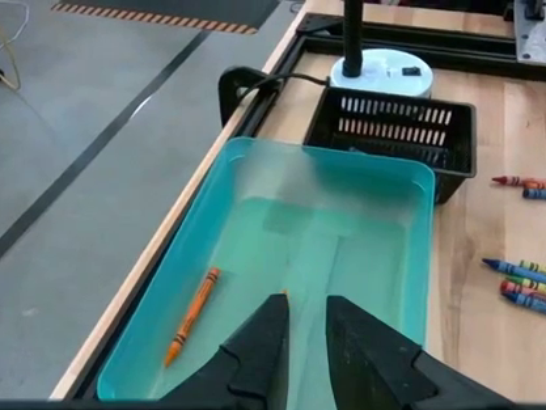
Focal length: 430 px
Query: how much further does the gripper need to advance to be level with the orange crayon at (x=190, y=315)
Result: 20 cm along the approach axis.
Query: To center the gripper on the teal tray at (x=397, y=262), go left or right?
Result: That's right.
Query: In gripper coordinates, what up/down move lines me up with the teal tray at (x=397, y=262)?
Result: The gripper's vertical error to the teal tray at (x=397, y=262), expressed in its own frame, is 9 cm down.
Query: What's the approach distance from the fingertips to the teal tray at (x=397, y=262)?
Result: Still 25 cm.
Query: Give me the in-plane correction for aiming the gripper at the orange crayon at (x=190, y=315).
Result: About 7 cm to the left and 12 cm down.
